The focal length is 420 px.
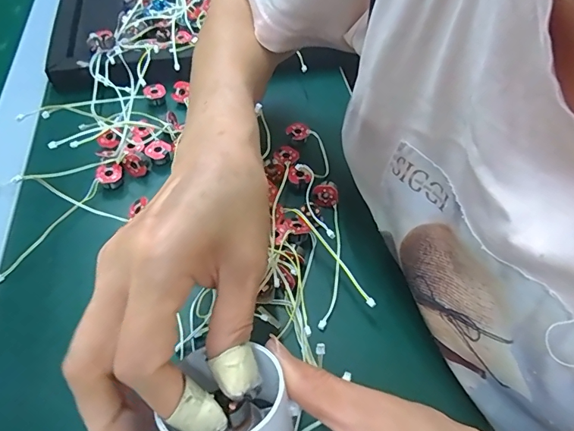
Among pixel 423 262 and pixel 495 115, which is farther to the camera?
pixel 423 262

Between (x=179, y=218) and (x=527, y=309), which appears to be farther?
(x=527, y=309)

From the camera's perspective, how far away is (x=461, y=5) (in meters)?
0.181

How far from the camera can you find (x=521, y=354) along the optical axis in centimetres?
19.3

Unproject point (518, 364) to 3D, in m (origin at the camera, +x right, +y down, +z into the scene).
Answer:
(0.106, 0.069, 0.196)

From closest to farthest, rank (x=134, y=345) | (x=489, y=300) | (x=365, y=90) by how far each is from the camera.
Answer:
(x=134, y=345) → (x=489, y=300) → (x=365, y=90)

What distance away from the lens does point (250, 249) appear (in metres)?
0.176

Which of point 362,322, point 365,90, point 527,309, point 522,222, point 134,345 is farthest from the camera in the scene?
point 362,322

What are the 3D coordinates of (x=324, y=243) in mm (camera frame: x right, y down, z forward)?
(28, 21, 315)

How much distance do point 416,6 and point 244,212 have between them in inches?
4.95

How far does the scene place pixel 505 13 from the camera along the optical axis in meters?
0.160

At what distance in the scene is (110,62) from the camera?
1.250ft

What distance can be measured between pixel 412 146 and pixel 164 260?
0.463 feet

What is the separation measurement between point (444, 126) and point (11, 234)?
0.992 ft

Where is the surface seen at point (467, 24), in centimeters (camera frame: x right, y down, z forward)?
(7.7, -8.1, 18.0)

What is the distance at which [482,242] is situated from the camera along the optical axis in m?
0.185

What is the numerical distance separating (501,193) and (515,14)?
6.6 centimetres

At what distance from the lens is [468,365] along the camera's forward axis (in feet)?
0.754

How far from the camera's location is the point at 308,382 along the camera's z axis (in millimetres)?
170

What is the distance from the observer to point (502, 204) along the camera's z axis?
0.553 feet

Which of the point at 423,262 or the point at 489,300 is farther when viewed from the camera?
the point at 423,262

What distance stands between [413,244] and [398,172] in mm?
42

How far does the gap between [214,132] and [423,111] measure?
10.5 cm
